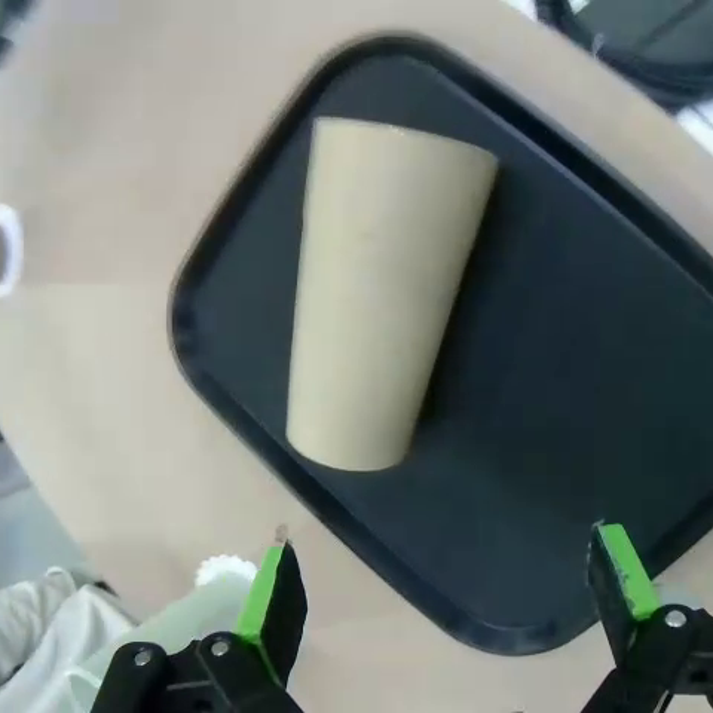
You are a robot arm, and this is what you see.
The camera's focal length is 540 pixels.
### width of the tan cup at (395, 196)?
about 71 mm

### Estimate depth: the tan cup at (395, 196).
about 208 mm

